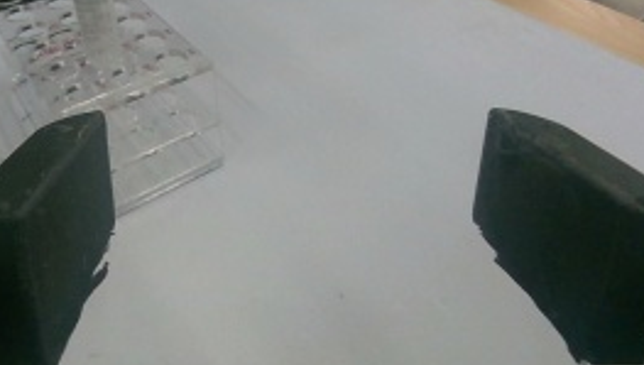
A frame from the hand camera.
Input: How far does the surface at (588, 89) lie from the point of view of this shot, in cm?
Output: 37.1 cm
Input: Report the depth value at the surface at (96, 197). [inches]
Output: 3.5 in
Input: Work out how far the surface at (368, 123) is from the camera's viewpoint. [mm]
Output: 337 mm
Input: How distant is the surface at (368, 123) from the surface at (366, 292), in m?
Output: 0.121 m
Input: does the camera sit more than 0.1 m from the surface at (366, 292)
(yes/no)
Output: Yes
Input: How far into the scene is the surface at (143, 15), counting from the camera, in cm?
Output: 28.4 cm
